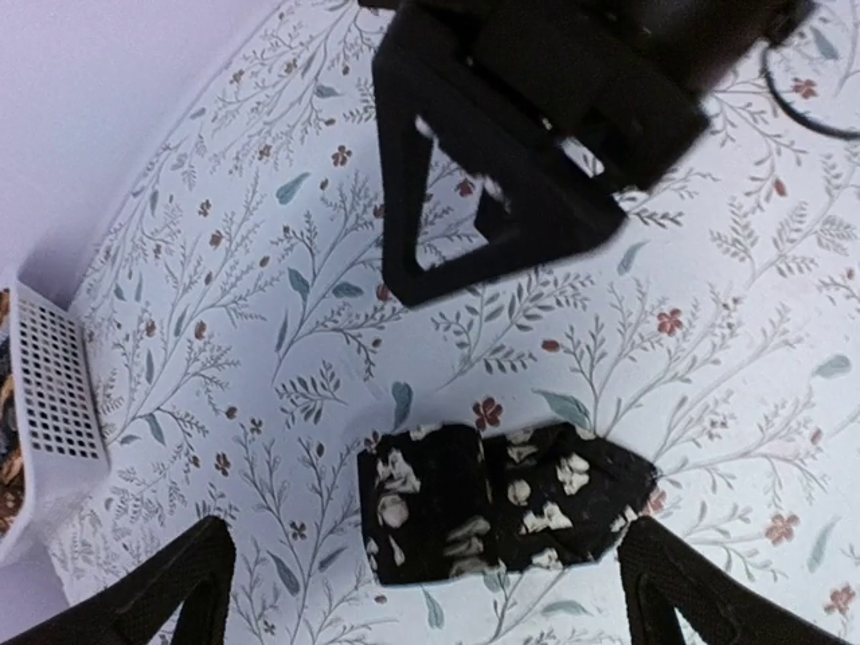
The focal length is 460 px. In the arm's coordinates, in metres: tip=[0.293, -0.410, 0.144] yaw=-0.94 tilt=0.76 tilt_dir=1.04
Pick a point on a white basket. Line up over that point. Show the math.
White basket: pixel (55, 413)
Spot straight below the gripper: (521, 479)
Offset right in the picture ≈ -0.390 m
Offset up in the picture ≈ 0.019 m
Picture right, in the arm's axes = (cos(yaw), sin(yaw)) = (cos(-0.94), sin(-0.94)) = (0.590, -0.808)
Picture up, in the arm's axes = (-sin(yaw), cos(yaw)) = (0.808, 0.590)
Move = offset right × picture right + offset up × picture up = -0.390 × (0.590, -0.808) + 0.019 × (0.808, 0.590) = (-0.215, 0.326) m
Target = tip + move = (0.293, -0.410) + (-0.215, 0.326) = (0.078, -0.084) m
Length of the move = √((-0.215)² + 0.326²) = 0.391 m
Already lined up (within 0.02 m)? 0.391 ≥ 0.02, so no
